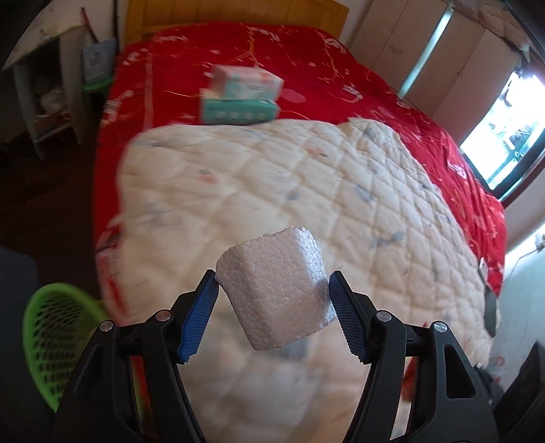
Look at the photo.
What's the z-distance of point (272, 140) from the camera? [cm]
35.1
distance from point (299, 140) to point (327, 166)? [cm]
7.5
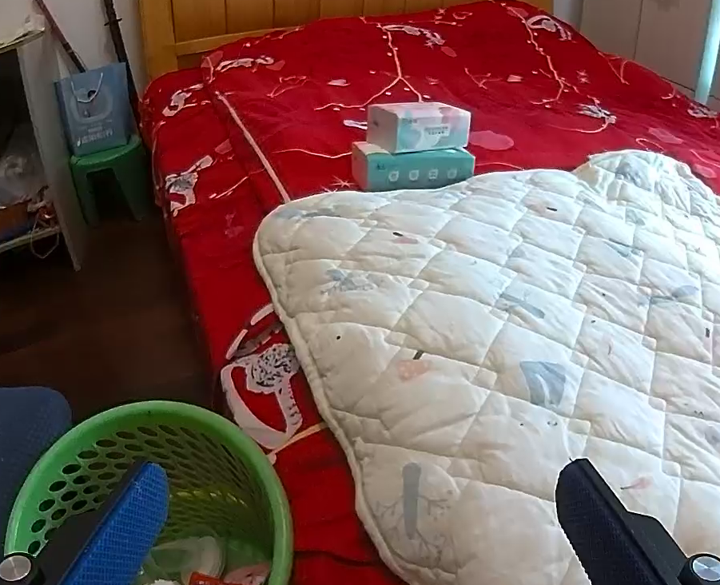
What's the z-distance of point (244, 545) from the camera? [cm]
54.5
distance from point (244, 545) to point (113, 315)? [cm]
91.6
